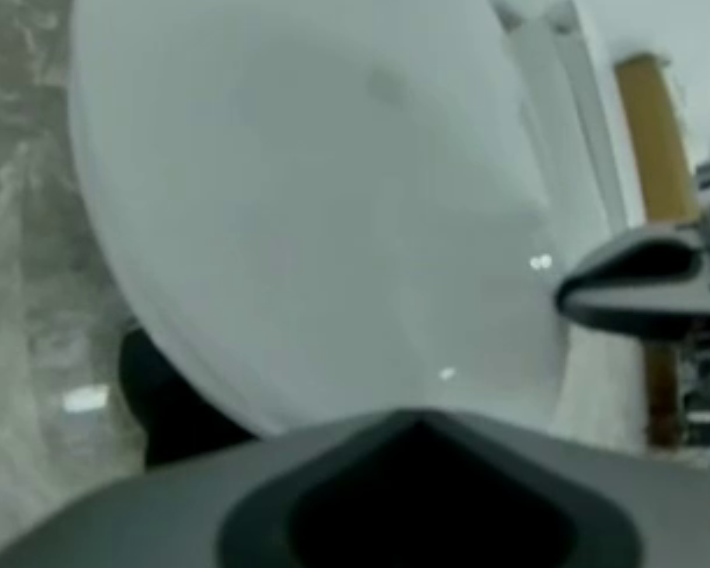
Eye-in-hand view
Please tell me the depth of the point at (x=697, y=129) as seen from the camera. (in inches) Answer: Its depth is about 62in.
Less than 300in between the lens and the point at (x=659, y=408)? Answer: yes
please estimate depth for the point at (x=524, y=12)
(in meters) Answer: Somewhere near 0.77m.
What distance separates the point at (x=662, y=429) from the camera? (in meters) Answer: It's about 2.80m away.
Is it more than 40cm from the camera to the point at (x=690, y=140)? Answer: yes
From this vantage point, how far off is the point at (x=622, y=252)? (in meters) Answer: Depth: 0.18m.
